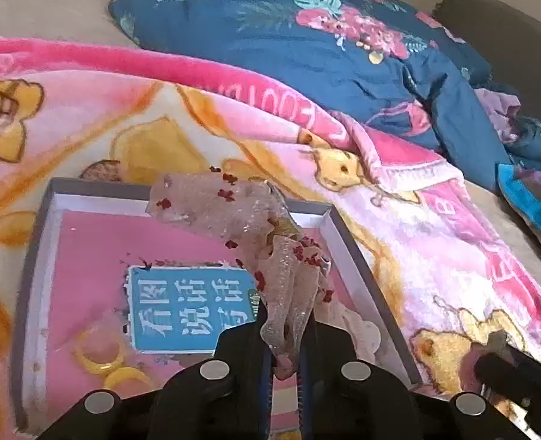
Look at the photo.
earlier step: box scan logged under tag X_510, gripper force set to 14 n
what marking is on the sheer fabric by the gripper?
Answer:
small dark reddish spots
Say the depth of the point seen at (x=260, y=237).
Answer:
Roughly 4.8 inches.
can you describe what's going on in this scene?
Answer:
a dark gripper is reaching over an open box with a pinkish inside, and a sheer spotted piece of fabric is up at its fingers. the box holds a blue patterned item and a couple of yellowish rings, and it sits on colourful printed fabric. more blue fabric with pink flowers is bunched up behind it.
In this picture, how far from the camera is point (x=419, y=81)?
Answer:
26.0 inches from the camera.
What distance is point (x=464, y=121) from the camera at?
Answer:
Depth: 26.9 inches.
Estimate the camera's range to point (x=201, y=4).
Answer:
About 24.4 inches.
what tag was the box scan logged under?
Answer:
the box scan was logged under tag X_510.
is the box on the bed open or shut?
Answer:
it's open, with no lid over it.
